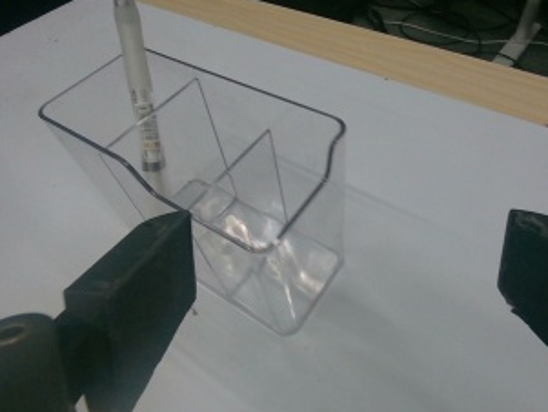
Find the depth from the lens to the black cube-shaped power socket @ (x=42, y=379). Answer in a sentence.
I can't find the black cube-shaped power socket in this picture.
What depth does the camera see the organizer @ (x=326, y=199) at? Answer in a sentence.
From the viewpoint of this photo, the organizer @ (x=326, y=199) is 17.2cm away.
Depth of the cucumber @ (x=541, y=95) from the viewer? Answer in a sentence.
I don't see the cucumber anywhere in the frame.
